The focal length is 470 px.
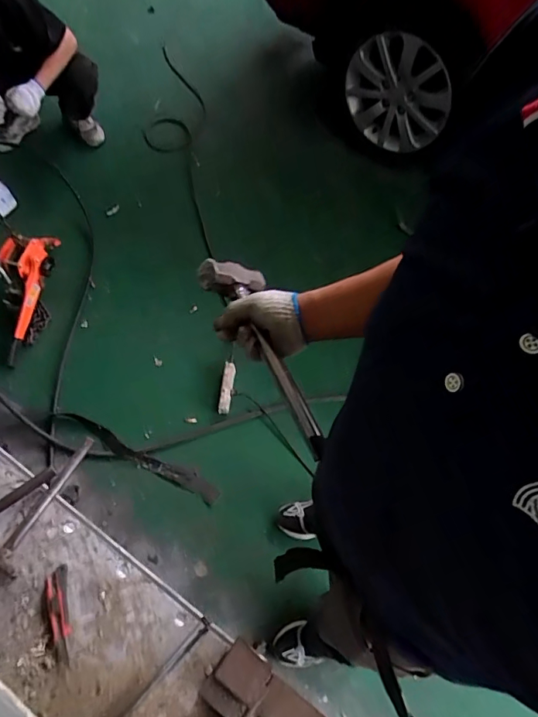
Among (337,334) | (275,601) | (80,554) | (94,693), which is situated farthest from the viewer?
(275,601)

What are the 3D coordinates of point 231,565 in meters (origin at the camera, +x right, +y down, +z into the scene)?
(-0.112, 0.609, 1.342)

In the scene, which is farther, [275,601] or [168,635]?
[275,601]

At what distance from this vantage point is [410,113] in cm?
185.2

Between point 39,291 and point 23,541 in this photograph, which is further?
point 39,291

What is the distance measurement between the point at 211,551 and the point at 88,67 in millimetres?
1871

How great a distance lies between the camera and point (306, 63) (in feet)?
7.860

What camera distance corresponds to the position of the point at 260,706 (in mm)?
749

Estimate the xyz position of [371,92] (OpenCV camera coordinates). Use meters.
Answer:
(0.392, -1.014, 1.877)

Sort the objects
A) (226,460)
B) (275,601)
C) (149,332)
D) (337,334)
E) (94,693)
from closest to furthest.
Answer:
(337,334)
(94,693)
(275,601)
(226,460)
(149,332)

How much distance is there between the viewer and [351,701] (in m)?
1.229

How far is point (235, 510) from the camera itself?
4.621ft

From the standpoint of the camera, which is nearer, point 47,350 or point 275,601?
point 275,601

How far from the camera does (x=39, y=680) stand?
809mm

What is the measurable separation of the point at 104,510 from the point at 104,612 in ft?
2.023

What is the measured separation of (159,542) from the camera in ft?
4.559

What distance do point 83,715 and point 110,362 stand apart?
1157mm

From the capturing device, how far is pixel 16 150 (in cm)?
171.4

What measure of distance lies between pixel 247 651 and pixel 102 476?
83.4cm

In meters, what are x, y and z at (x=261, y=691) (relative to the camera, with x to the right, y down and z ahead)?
(-0.013, 0.564, 0.762)

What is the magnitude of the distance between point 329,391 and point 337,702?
88.4 centimetres

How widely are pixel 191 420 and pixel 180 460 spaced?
0.465 feet

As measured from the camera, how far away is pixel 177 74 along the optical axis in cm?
241.9
